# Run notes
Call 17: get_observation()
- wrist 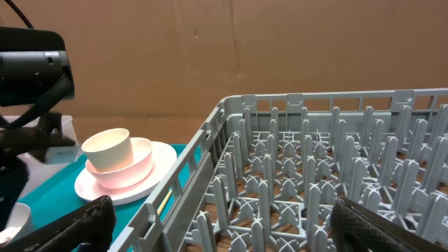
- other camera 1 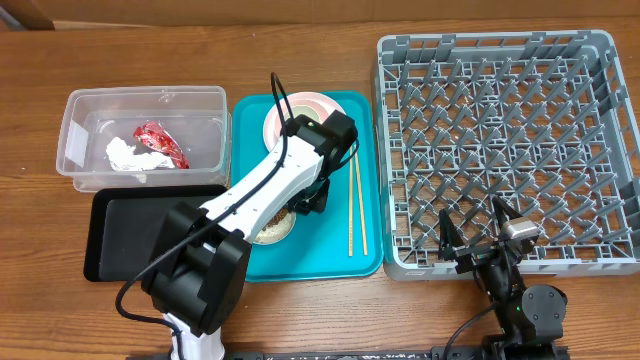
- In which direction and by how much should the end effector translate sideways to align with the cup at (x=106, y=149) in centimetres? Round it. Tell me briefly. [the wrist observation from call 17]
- Something like 18 centimetres to the left.
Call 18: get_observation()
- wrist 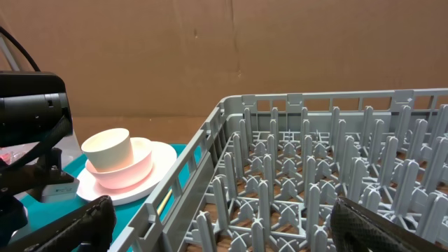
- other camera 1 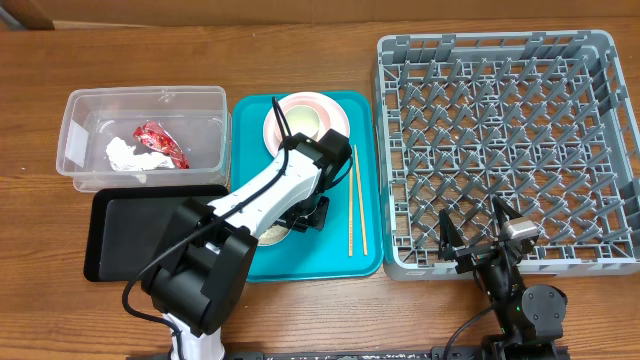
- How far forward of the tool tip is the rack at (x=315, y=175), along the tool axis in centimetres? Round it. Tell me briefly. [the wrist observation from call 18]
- Around 23 centimetres to go.
